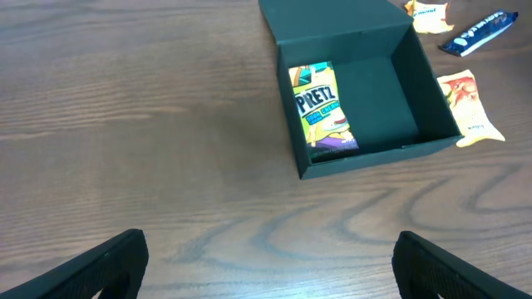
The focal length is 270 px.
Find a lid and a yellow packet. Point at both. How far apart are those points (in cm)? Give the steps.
Lid: at (302, 19), depth ≈ 41.0 cm
Yellow packet: at (459, 83), depth ≈ 41.6 cm
Gap across the image ≈ 26.4 cm
Depth gap = 41.6 - 41.0 = 0.6 cm
Straight-line distance = sqrt(gap across the image^2 + depth gap^2) = sqrt(26.4^2 + 0.6^2) = 26.4 cm
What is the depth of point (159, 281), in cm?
35.7
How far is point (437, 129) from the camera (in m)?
0.371
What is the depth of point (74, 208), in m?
0.386
